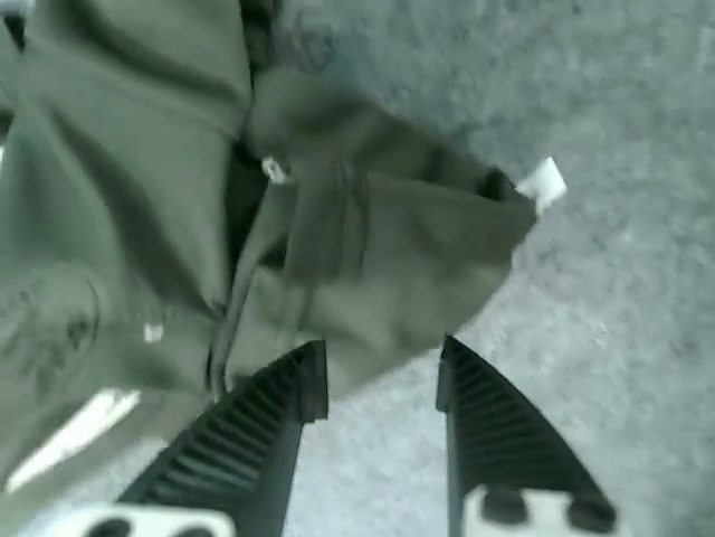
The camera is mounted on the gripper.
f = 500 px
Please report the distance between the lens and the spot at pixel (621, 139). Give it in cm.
15.8 cm
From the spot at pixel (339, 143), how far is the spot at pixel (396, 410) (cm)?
10.8 cm
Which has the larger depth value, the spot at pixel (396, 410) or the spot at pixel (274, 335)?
The spot at pixel (396, 410)
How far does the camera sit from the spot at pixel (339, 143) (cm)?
13.5 cm
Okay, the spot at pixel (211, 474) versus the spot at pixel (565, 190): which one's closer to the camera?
The spot at pixel (211, 474)
